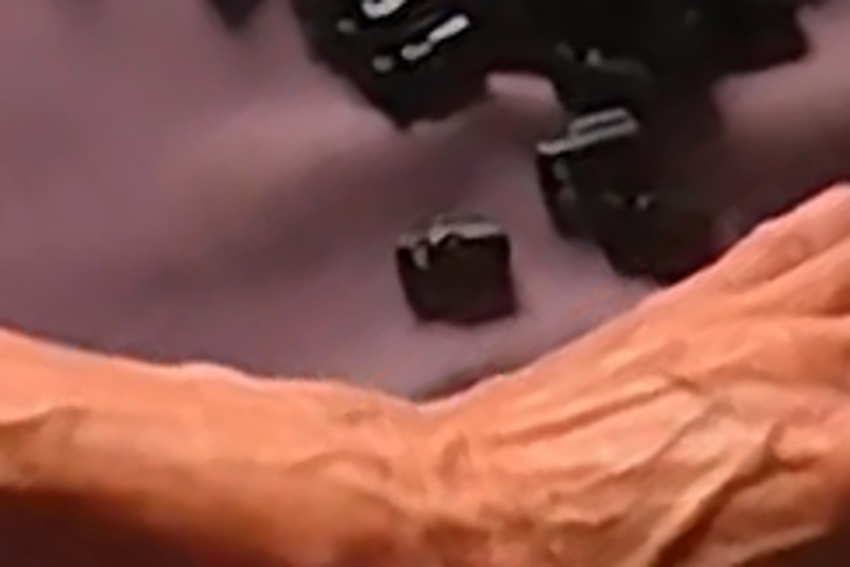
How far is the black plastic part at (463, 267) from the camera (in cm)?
42.4
